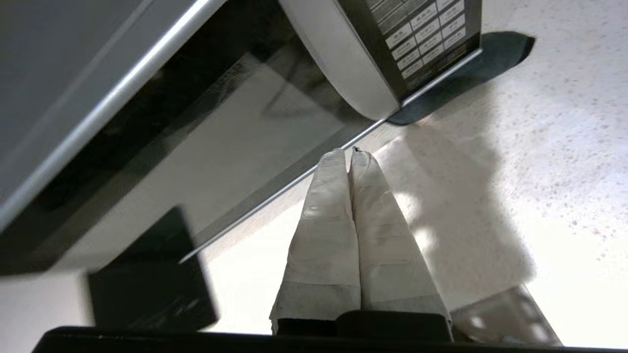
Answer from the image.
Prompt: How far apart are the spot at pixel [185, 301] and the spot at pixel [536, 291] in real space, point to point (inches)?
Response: 18.9 in

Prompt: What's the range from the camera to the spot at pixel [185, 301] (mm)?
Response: 507 mm

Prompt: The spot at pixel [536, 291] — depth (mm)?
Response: 291 mm

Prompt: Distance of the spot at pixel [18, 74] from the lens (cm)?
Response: 25.7 cm

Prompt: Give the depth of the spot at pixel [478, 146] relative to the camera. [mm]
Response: 335 mm

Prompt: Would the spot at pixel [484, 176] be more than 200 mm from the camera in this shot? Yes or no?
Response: yes

